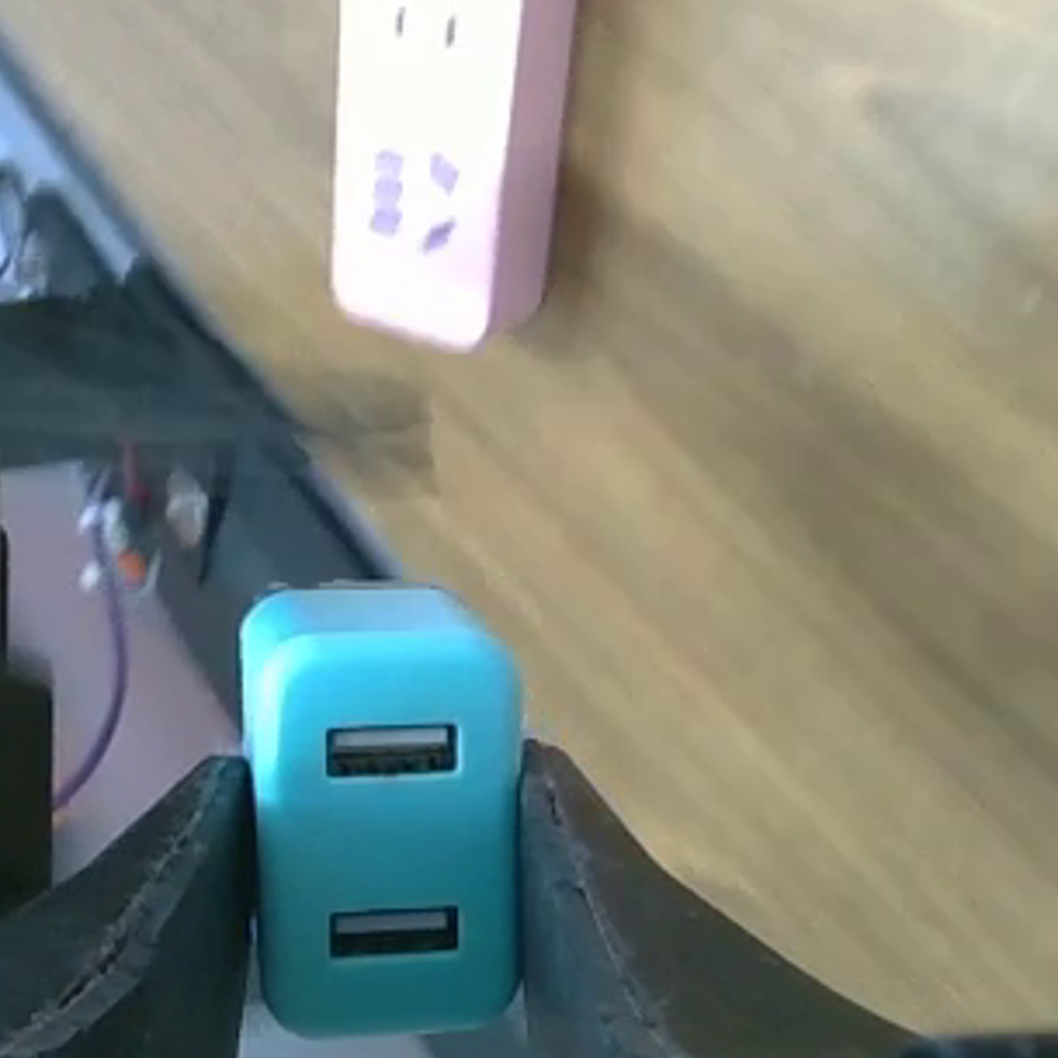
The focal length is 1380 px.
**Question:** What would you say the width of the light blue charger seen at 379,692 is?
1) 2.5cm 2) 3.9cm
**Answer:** 1

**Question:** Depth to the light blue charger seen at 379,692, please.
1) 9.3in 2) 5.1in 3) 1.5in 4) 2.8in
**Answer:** 2

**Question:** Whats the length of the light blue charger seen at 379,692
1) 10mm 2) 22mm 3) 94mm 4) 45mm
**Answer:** 4

